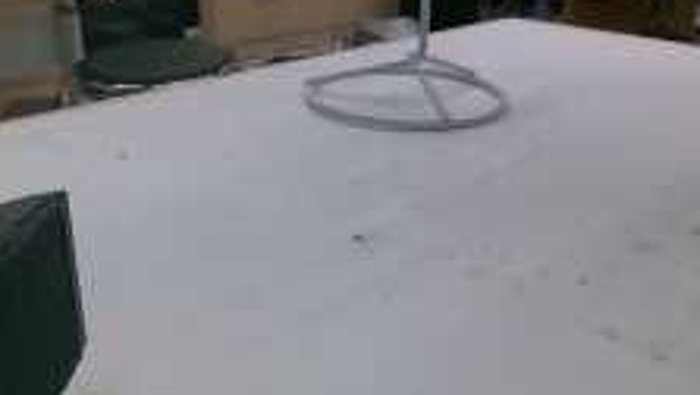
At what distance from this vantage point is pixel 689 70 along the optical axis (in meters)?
0.548

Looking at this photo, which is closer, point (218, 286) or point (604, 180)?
point (218, 286)

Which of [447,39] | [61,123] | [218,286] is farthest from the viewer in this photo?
[447,39]

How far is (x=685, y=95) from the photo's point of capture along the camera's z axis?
48.6cm

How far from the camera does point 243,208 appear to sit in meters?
0.309

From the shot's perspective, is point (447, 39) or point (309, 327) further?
point (447, 39)

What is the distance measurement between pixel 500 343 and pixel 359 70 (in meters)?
0.330

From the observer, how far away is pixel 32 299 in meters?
0.076

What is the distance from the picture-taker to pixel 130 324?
22.6 centimetres

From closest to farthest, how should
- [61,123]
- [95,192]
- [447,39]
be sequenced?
[95,192]
[61,123]
[447,39]

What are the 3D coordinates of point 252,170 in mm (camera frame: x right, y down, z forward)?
(-50, -14, 347)

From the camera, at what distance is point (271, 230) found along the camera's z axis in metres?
0.290

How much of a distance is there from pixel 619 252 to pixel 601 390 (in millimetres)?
90

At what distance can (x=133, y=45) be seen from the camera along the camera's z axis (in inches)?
57.43

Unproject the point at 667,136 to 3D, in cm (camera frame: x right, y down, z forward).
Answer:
(18.8, -3.7, 40.7)

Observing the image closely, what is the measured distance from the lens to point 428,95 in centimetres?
43.6

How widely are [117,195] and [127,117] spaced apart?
12.1 cm

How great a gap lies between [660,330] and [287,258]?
13.5 centimetres

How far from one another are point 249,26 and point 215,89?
107.45 inches

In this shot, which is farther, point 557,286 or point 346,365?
point 557,286

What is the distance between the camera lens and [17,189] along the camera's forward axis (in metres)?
0.321

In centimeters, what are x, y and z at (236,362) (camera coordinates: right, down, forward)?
(-3.5, 5.1, 20.9)
